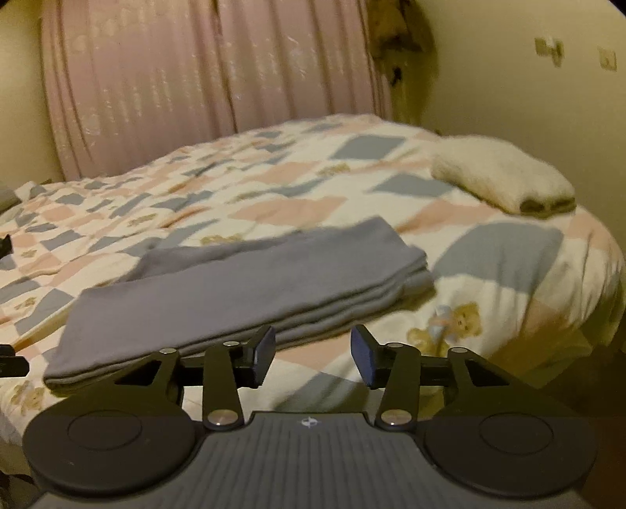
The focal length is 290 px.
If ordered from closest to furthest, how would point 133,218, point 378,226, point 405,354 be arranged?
point 405,354, point 378,226, point 133,218

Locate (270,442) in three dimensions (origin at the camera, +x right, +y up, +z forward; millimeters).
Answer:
(-8, -35, 50)

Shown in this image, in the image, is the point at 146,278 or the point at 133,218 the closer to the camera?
the point at 146,278

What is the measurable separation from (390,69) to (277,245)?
6.844ft

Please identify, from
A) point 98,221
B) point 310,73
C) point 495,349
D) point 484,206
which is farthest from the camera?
point 310,73

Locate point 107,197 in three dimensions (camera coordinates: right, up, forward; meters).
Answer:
(-0.793, 0.268, 0.918)

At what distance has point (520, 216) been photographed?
34.8 cm

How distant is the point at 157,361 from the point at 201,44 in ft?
7.187

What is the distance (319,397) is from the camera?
0.215 m

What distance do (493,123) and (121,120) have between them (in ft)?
8.217

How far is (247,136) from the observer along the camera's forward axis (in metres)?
1.264

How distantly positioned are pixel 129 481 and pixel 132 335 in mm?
267

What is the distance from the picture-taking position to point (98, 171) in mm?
1742

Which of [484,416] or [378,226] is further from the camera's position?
[378,226]

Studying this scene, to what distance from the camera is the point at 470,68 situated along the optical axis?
132.4cm

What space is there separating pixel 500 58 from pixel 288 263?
1757 mm

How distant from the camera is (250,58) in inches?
63.15

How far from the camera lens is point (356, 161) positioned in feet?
2.254

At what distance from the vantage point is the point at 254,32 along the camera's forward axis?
149.6cm

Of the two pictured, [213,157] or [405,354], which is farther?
[213,157]

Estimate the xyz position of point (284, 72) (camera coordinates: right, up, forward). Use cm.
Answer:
(-18.6, 135.2, 170.6)

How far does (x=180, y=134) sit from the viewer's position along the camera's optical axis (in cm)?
178.7

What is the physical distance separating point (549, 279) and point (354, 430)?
1.048ft
